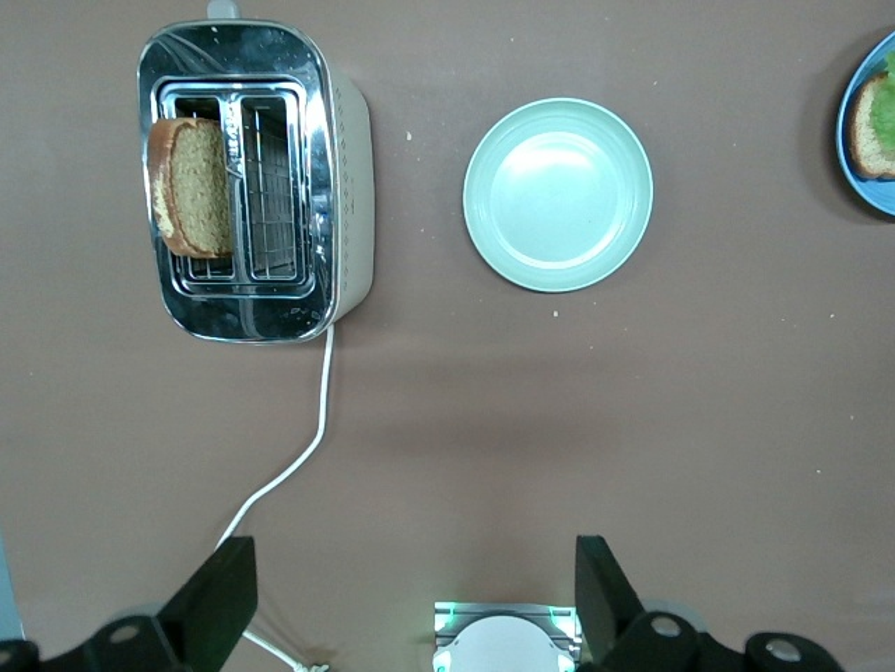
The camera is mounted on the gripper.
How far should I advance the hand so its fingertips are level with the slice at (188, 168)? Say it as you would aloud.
Twenty-five centimetres
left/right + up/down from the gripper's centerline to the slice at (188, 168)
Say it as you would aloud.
Left: nineteen centimetres and up: seventeen centimetres
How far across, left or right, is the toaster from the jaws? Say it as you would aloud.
Left: eleven centimetres
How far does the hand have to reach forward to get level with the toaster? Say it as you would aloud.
Twenty-seven centimetres
